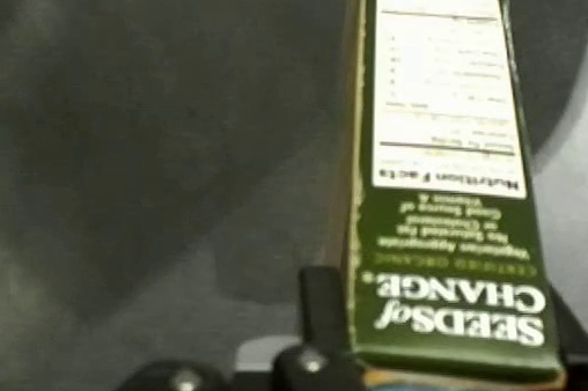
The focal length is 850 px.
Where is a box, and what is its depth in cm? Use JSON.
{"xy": [451, 331], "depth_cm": 14.0}
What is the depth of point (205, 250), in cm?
39.8
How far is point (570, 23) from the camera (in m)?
0.359
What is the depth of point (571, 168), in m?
0.370
